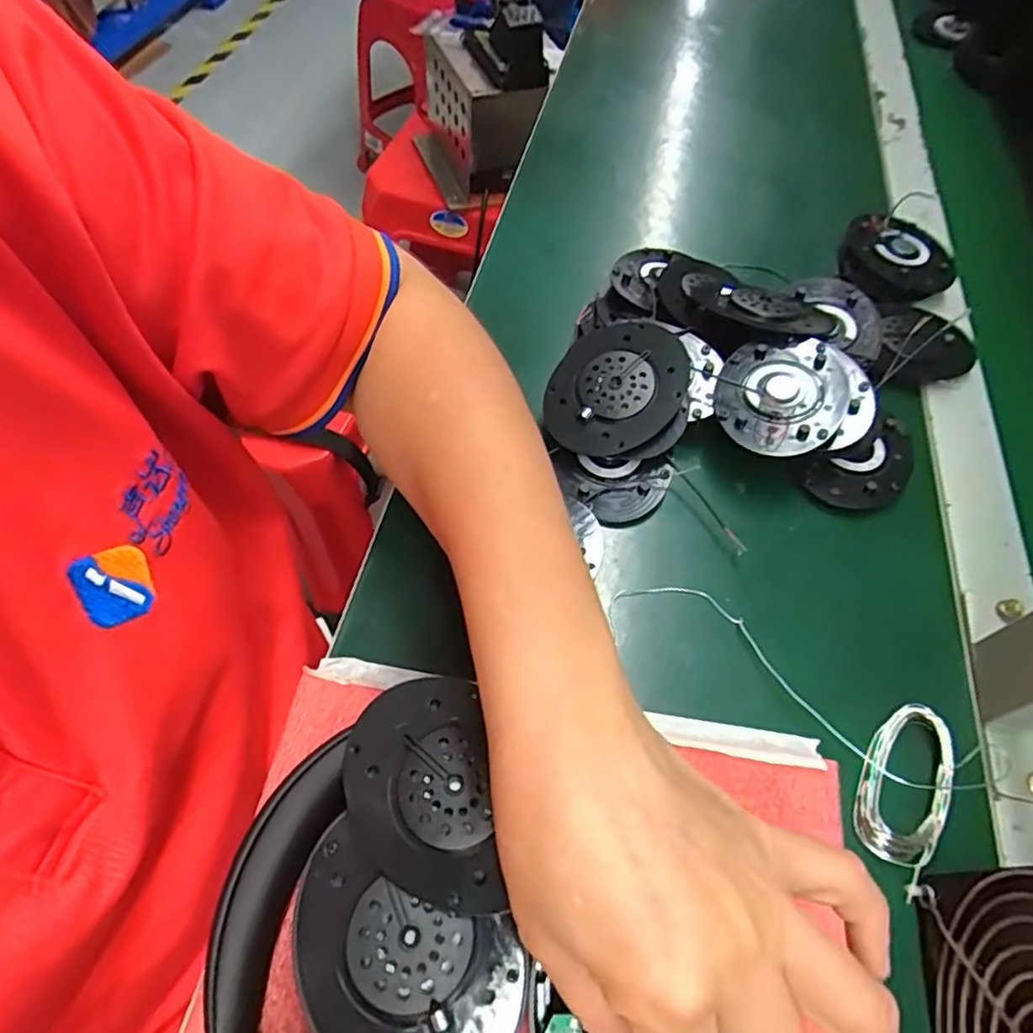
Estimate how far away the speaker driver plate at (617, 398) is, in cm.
36.0
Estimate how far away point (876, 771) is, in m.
0.270
